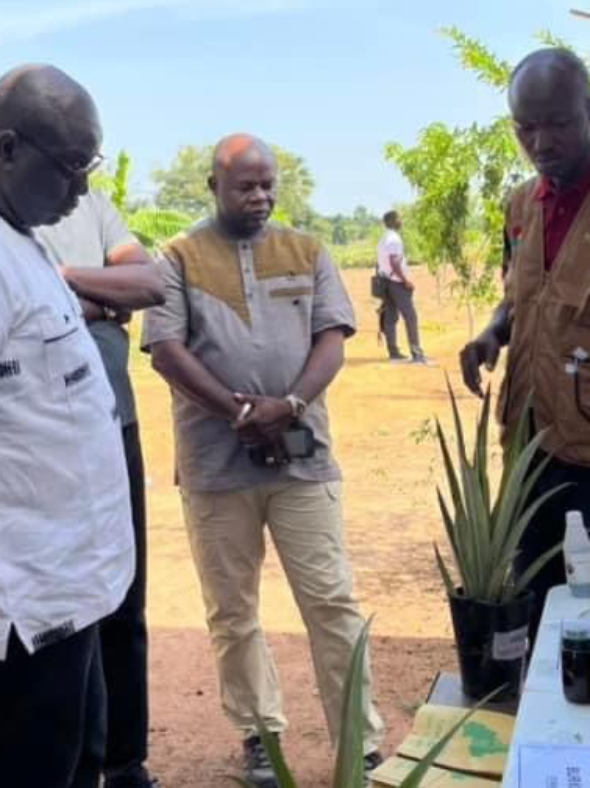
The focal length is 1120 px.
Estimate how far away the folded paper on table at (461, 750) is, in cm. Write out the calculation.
Opposite edges: (410, 727), (509, 747)
Physical size: about 21.2 cm
Apparent size = sqrt((509 - 410)^2 + (747 - 727)^2) = 101 px
Depth = focal length * physical size / apparent size = 1120 * 21.2 / 101 = 235.1 cm
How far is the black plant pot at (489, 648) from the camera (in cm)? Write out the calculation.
Opposite edges: (506, 596), (506, 707)
Physical size: about 26.6 cm
Apparent size = 707 - 596 = 111 px
Depth = focal length * physical size / apparent size = 1120 * 26.6 / 111 = 268.4 cm
